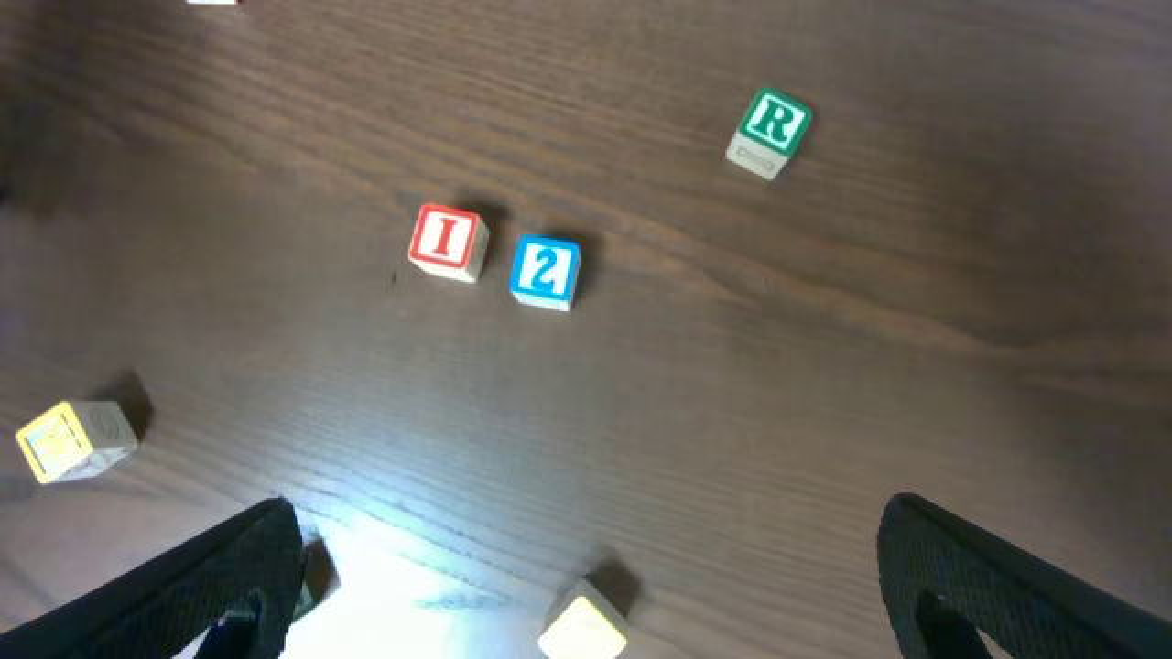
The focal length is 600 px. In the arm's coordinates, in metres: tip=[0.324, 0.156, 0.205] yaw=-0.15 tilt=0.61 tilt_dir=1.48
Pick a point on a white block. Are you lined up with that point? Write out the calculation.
White block: pixel (579, 615)
Where the gripper would land if lowered straight down: (598, 468)
Error right in the image ≈ -0.008 m
Error up in the image ≈ -0.064 m
Image right, in the arm's axes = (cos(yaw), sin(yaw)) = (cos(-0.15), sin(-0.15)) = (0.989, -0.149)
Image up, in the arm's axes = (-sin(yaw), cos(yaw)) = (0.149, 0.989)
Move = error right × image right + error up × image up = -0.008 × (0.989, -0.149) + (-0.064) × (0.149, 0.989) = (-0.017, -0.062) m
New position = tip + move = (0.324, 0.156) + (-0.017, -0.062) = (0.307, 0.094) m
Length of the move = √((-0.017)² + (-0.062)²) = 0.064 m
Lined up (within 0.02 m)? 0.064 ≥ 0.02, so no
